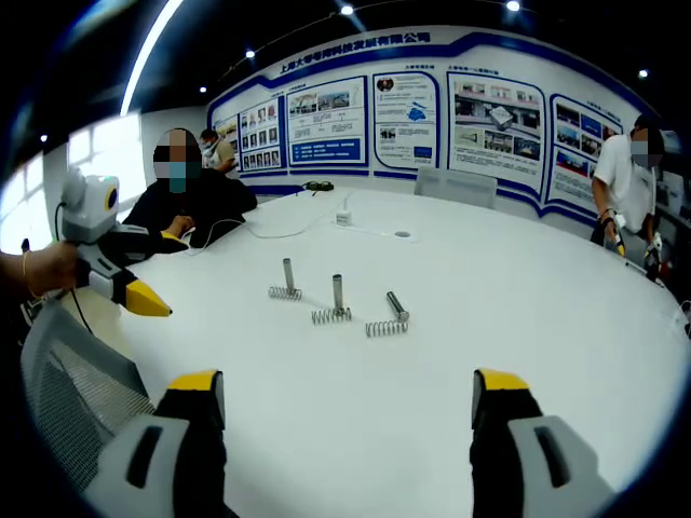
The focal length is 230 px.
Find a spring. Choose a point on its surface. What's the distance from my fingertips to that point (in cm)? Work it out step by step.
Where the fingertips would meet: pixel (356, 370), depth ~ 12.5 cm
Spring: pixel (382, 328), depth ~ 27.8 cm
Forward = object depth - fingertip depth = 27.8 - 12.5 = 15.3 cm
Right of the fingertips ~ 3.8 cm
Down from the fingertips ~ 1.6 cm
Straight-line distance = sqrt(forward**2 + right**2 + down**2) = sqrt(15.3**2 + 3.8**2 + 1.6**2) = 15.8 cm
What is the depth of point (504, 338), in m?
0.243
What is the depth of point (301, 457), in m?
0.136
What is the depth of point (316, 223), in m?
0.660
